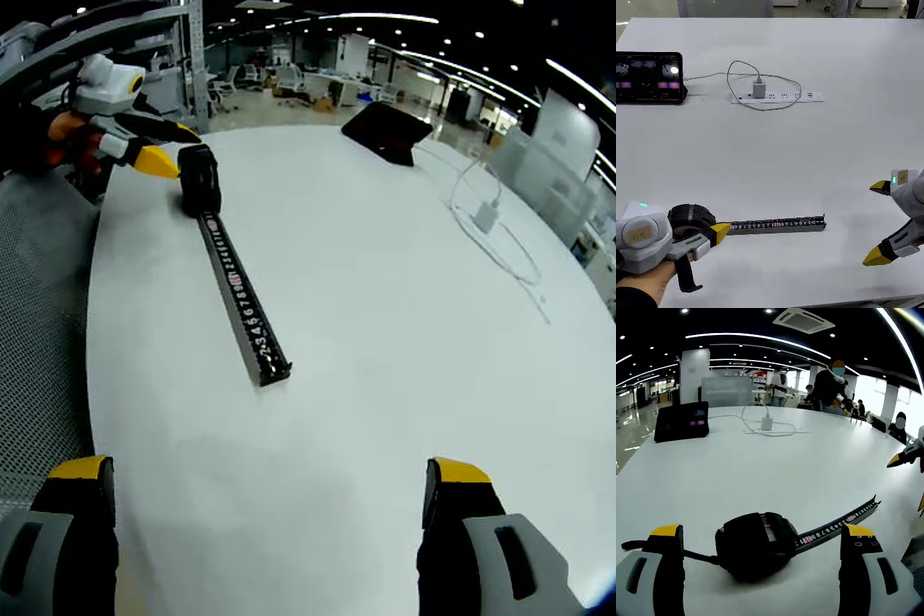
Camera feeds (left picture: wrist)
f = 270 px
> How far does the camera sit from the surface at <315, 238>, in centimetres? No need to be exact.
30 centimetres
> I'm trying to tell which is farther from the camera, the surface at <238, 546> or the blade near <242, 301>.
the blade near <242, 301>
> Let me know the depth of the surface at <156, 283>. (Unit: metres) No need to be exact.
0.24 metres
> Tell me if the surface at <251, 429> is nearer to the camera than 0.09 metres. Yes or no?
no
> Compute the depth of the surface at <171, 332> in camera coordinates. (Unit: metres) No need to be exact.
0.21 metres
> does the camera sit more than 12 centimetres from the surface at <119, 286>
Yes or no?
yes
